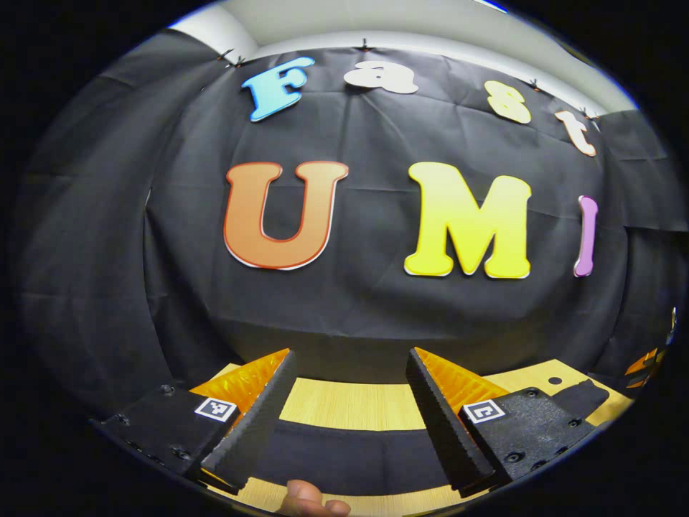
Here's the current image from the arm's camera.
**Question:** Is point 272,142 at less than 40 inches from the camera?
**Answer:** yes

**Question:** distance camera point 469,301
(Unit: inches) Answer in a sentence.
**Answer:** The range from the camera to point 469,301 is 19.0 inches.

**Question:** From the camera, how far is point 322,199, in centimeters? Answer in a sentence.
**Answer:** From where the picture was taken, point 322,199 is about 50.4 centimeters away.

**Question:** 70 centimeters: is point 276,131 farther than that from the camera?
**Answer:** no

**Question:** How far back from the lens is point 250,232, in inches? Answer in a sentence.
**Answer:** Looking through the camera, point 250,232 is about 20.1 inches away.

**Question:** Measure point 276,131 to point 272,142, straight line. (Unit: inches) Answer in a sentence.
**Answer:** A straight line from point 276,131 to point 272,142 would be 1.8 inches long.

